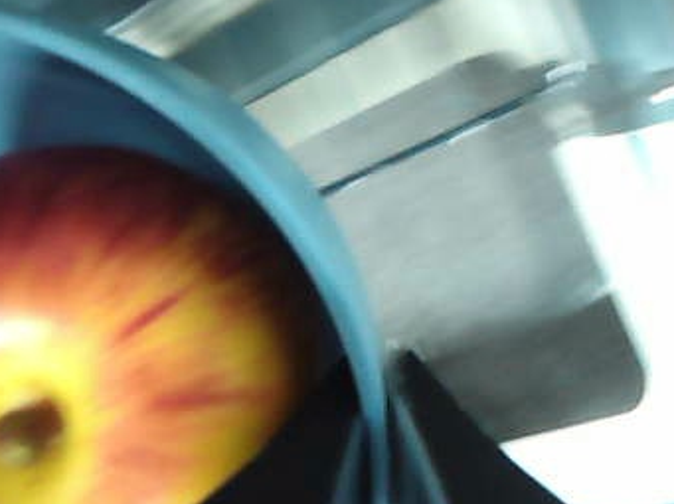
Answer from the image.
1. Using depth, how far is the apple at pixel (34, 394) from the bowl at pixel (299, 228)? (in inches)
1.7 in.
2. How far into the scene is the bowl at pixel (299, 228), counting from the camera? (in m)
0.100 m.
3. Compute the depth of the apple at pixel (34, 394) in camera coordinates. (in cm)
11.7 cm.
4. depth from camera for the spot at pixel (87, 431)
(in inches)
4.5 in.
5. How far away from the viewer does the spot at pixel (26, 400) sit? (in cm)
11.7 cm.
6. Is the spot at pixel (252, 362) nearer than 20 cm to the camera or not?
Yes.
